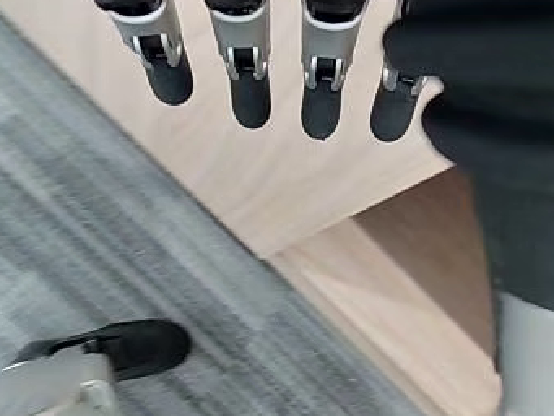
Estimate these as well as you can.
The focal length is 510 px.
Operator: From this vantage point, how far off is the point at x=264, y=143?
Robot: 44.9 centimeters
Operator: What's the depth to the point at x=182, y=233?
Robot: 63.6 centimeters
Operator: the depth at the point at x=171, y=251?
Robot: 62.6 centimeters
